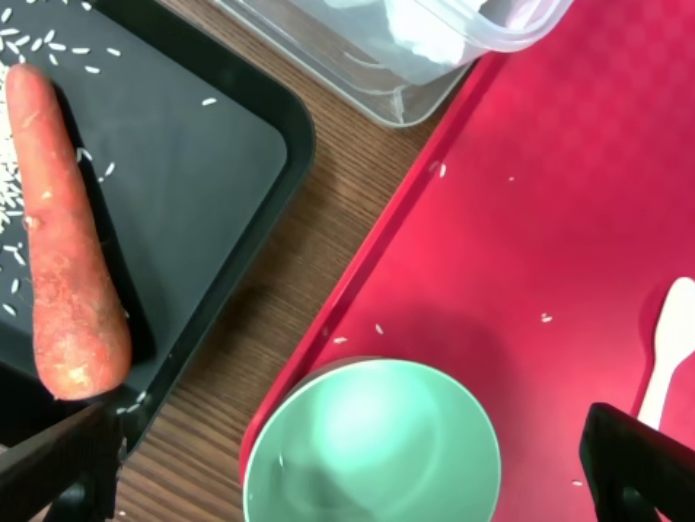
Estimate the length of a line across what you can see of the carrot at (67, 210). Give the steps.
Real size ≈ 13.8 cm
Edge pixels: (54, 92), (88, 397)
Size in pixels = √((88 - 54)² + (397 - 92)²) = 307 px
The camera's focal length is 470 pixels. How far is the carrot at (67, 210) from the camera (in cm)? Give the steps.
Depth = focal length · real size / size in pixels = 470 · 13.8 / 307 = 21.1 cm
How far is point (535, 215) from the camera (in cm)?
26.9
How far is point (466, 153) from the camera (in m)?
0.259
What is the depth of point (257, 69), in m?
0.199
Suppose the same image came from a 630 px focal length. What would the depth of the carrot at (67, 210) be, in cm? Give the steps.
Depth = focal length · real size / size in pixels = 630 · 13.8 / 307 = 28.3 cm
